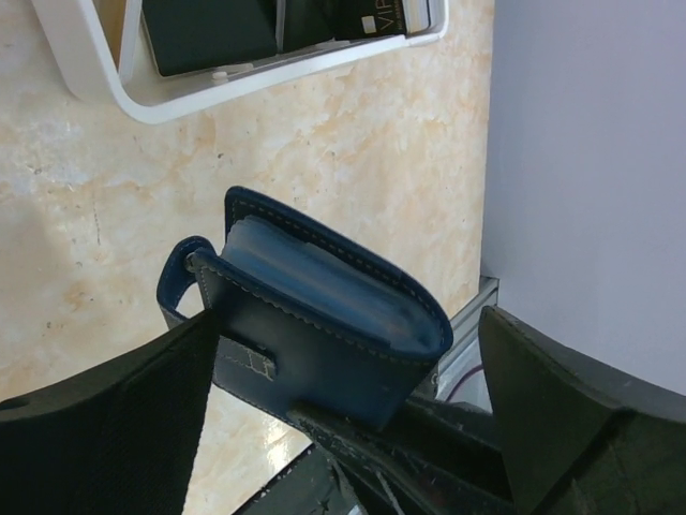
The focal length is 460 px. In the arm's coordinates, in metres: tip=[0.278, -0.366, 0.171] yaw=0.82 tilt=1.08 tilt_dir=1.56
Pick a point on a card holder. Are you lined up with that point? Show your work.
Card holder: pixel (336, 327)
Spot straight below the gripper: (109, 253)
Gap right in the picture ≈ -0.018 m, ignoring height (the point only appears right of the landing spot because of the viewpoint)
Gap up in the picture ≈ 0.004 m
Picture right, in the arm's axes = (cos(yaw), sin(yaw)) = (cos(0.82), sin(0.82)) = (0.682, 0.731)
Picture up, in the arm's axes = (-sin(yaw), cos(yaw)) = (-0.731, 0.682)
Move = gap right × picture right + gap up × picture up = -0.018 × (0.682, 0.731) + 0.004 × (-0.731, 0.682) = (-0.015, -0.010) m
Goal = tip + move = (0.278, -0.366) + (-0.015, -0.010) = (0.263, -0.376) m
Length of the move = √((-0.015)² + (-0.010)²) = 0.018 m
Lined up (within 0.02 m)? 0.018 < 0.02, so yes
